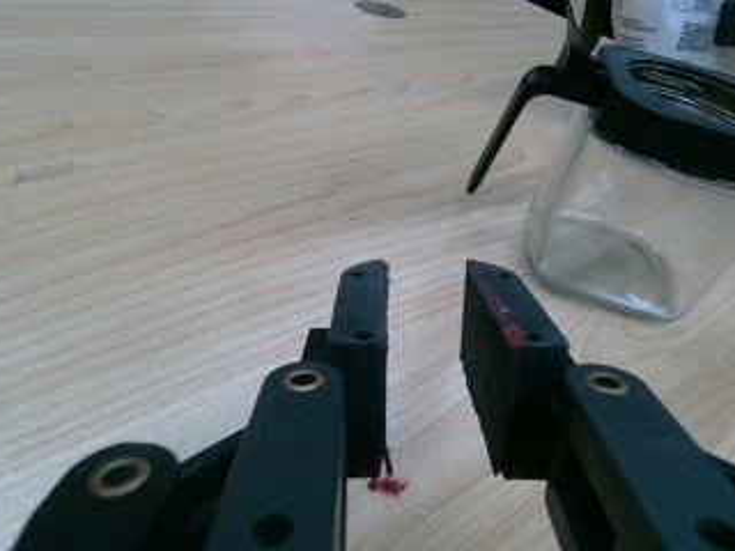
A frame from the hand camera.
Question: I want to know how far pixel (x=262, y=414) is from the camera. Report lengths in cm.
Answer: 6.3 centimeters

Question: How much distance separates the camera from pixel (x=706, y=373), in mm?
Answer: 189 millimeters

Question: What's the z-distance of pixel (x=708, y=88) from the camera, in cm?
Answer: 19.5 centimeters

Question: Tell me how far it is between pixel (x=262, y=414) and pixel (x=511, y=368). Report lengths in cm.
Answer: 3.7 centimeters

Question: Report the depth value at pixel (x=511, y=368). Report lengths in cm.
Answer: 7.5 centimeters

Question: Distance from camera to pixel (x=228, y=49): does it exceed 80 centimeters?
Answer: no

